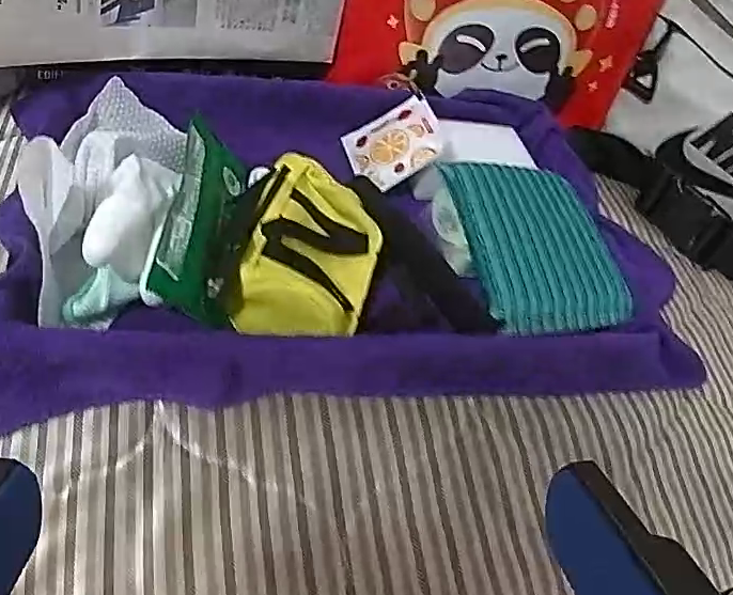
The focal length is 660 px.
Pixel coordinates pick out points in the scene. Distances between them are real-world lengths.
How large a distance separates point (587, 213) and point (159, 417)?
267 millimetres

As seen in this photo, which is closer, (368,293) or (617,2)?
(368,293)

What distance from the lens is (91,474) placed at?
248 millimetres

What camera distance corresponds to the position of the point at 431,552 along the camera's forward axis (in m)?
0.26

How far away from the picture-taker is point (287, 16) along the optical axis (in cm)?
38.9

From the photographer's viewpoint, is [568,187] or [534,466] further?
[568,187]

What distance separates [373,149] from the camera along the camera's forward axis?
413 millimetres

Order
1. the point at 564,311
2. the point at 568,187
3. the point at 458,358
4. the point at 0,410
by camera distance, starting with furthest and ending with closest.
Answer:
the point at 568,187, the point at 564,311, the point at 458,358, the point at 0,410

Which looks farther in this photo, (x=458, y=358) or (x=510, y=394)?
(x=510, y=394)

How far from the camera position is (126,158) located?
29.9 cm

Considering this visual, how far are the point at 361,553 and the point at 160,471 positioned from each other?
0.09 meters

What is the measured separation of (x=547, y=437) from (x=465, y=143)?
195 millimetres

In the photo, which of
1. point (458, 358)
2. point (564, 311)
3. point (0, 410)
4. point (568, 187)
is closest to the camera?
point (0, 410)

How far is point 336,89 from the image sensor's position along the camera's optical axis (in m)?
0.41

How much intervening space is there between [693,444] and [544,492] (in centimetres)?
10.8

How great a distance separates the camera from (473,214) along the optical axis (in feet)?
1.15

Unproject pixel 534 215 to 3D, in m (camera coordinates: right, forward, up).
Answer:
(0.095, 0.357, 0.045)

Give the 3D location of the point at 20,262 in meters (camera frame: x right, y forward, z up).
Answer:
(-0.147, 0.252, 0.015)

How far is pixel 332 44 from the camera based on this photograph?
415 millimetres

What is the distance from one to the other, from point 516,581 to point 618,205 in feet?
1.02

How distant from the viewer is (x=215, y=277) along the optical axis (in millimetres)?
292

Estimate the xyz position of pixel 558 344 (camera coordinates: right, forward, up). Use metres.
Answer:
(0.094, 0.312, -0.023)

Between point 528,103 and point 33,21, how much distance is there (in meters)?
0.33
